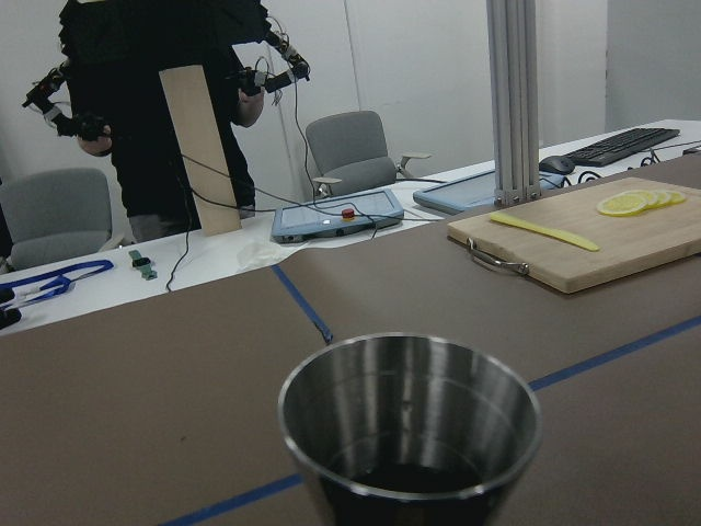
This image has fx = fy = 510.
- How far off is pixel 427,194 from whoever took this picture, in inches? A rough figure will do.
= 47
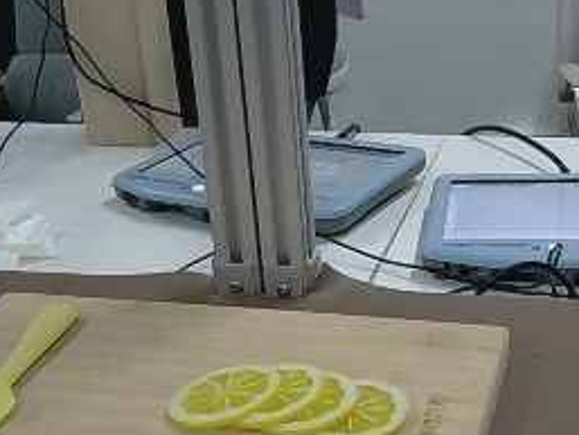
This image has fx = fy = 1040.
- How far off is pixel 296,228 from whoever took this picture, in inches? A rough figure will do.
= 26
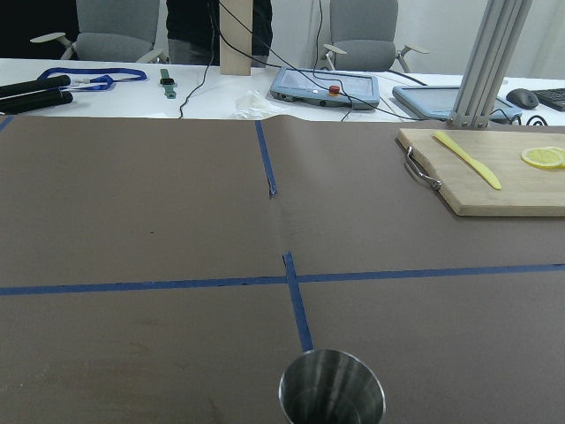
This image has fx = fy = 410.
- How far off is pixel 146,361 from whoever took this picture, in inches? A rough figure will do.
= 13
